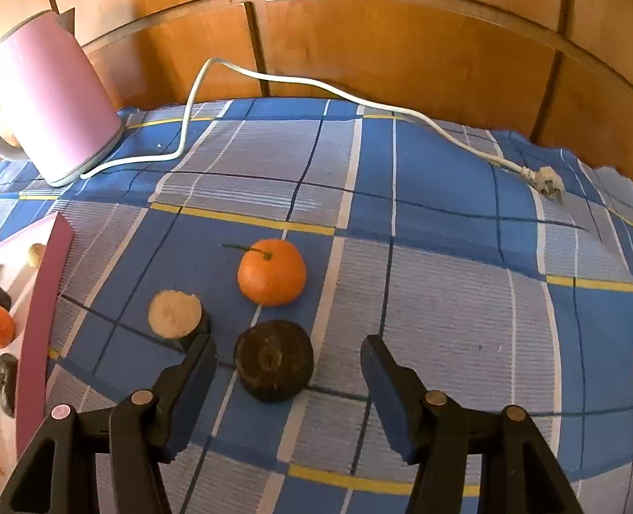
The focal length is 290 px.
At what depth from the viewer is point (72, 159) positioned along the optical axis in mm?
254

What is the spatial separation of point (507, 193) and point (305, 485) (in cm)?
24.9

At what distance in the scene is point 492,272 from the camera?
0.18m

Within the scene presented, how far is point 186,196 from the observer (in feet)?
0.76

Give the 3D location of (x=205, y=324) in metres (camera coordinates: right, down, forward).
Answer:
(-0.063, 0.039, 0.155)

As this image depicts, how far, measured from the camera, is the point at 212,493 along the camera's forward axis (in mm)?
107

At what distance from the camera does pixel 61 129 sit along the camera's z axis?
0.734ft

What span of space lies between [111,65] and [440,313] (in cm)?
56.1

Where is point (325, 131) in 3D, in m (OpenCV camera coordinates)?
(0.011, -0.126, 0.278)

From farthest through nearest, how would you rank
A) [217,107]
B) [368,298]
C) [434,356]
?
1. [217,107]
2. [368,298]
3. [434,356]

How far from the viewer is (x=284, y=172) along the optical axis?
246mm

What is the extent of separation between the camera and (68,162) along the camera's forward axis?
253mm

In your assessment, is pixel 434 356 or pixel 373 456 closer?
pixel 373 456

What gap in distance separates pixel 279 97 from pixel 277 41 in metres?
0.08

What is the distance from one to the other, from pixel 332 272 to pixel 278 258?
0.139 feet

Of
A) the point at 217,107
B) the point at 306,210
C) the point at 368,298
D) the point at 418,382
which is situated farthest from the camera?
the point at 217,107

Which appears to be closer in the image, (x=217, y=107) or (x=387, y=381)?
(x=387, y=381)

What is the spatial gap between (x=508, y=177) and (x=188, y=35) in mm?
412

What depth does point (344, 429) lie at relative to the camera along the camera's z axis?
13.2cm

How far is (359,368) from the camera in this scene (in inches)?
6.02

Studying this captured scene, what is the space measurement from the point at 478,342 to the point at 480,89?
0.990 feet

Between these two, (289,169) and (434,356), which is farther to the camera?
(289,169)

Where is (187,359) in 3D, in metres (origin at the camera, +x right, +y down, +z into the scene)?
(-0.043, 0.035, 0.088)
